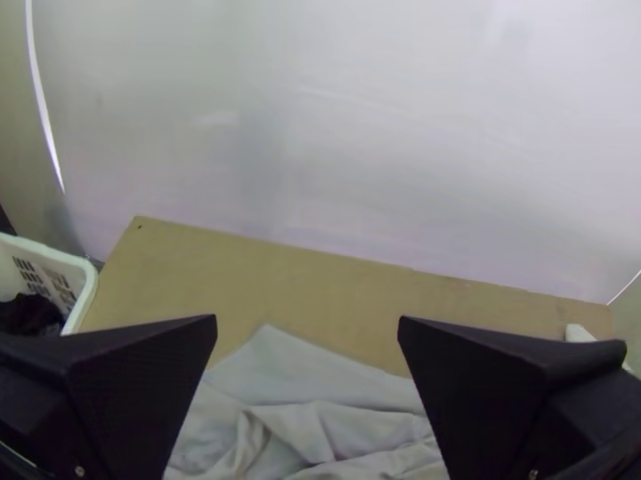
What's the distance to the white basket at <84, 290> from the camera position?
The white basket at <84, 290> sits about 35.3 centimetres away.

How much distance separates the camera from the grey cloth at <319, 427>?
It's roughly 31.7 centimetres from the lens.

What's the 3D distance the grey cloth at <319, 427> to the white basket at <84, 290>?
~38.2 centimetres

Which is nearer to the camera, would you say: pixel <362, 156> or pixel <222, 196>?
The nearer one is pixel <362, 156>.

